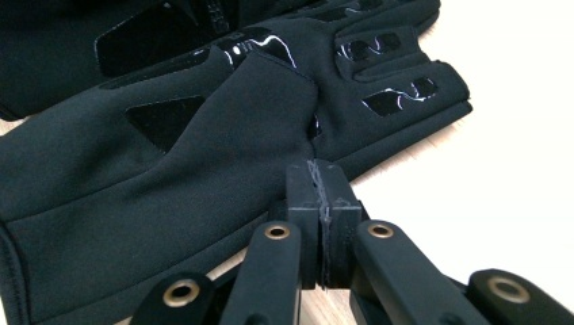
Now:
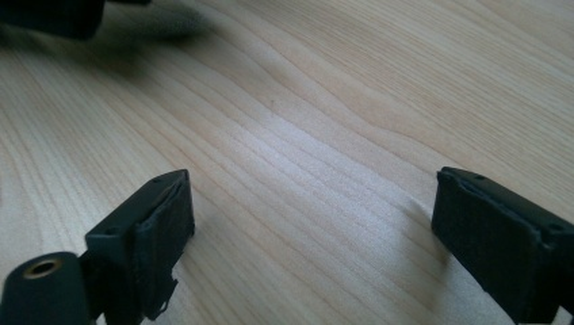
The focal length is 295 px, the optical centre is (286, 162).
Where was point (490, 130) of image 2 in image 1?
out of view
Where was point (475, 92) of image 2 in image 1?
out of view
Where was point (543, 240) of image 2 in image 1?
on the gripper
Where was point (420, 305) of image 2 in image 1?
out of view
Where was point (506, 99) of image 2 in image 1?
out of view
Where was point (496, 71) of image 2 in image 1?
out of view
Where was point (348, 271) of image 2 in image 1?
out of view
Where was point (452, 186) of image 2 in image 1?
on the gripper
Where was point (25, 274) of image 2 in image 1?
on the gripper
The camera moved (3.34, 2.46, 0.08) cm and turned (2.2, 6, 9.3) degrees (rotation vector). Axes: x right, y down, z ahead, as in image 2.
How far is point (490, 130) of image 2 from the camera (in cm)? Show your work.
In image 1: out of view, so can't triangulate
Depth by eye ≈ 12.3 cm
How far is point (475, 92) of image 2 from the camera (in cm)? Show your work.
In image 1: out of view, so can't triangulate
Depth by eye ≈ 13.3 cm
